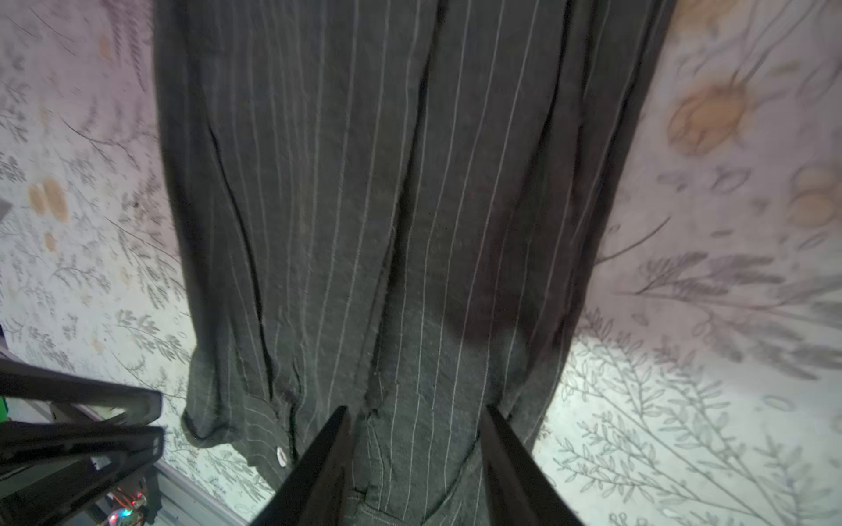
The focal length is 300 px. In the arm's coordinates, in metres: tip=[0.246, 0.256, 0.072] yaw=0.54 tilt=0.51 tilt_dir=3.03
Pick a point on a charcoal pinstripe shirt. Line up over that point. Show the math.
Charcoal pinstripe shirt: at (396, 147)
Going straight down, the gripper lands at: (452, 358)
Gap right in the image ≈ -0.019 m
Gap up in the image ≈ 0.085 m
Image right, in the arm's axes = (cos(yaw), sin(yaw)) = (cos(0.54), sin(0.54)) = (0.858, 0.514)
Image up, in the arm's axes = (-sin(yaw), cos(yaw)) = (-0.514, 0.858)
Move = gap right × image right + gap up × image up = -0.019 × (0.858, 0.514) + 0.085 × (-0.514, 0.858) = (-0.060, 0.063) m
Goal = tip + move = (0.246, 0.256) + (-0.060, 0.063) = (0.186, 0.319) m
Length of the move = √((-0.060)² + 0.063²) = 0.087 m
Already lined up (within 0.02 m)? 0.087 ≥ 0.02, so no
